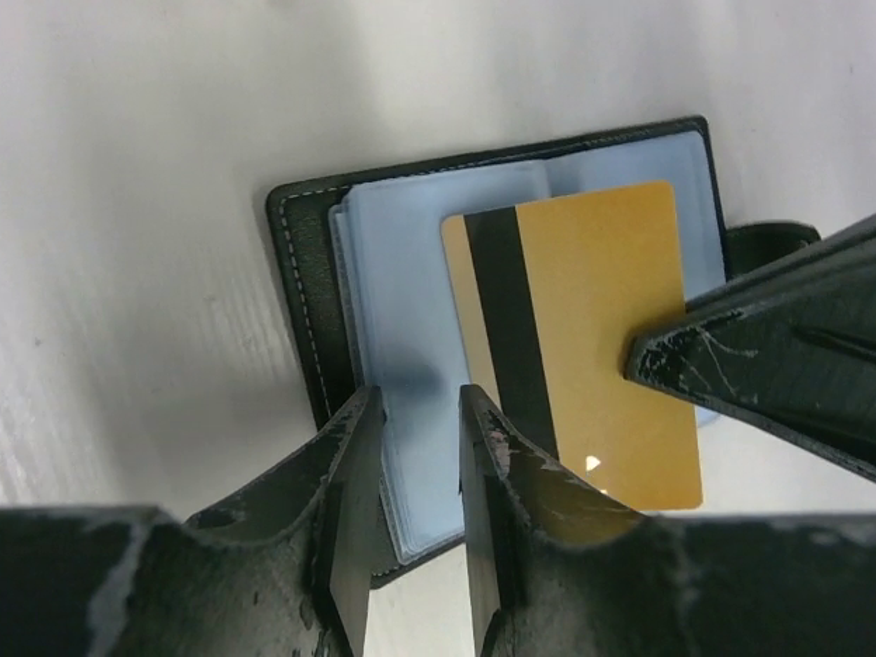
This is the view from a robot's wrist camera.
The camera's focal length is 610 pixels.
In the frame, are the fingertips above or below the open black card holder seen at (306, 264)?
below
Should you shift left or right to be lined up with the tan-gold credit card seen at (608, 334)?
right
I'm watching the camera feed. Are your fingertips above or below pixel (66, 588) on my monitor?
above
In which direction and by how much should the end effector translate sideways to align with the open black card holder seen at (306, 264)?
1.0 in left
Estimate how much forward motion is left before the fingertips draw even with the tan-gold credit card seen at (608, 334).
0.5 in
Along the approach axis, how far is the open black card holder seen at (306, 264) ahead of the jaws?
0.9 in
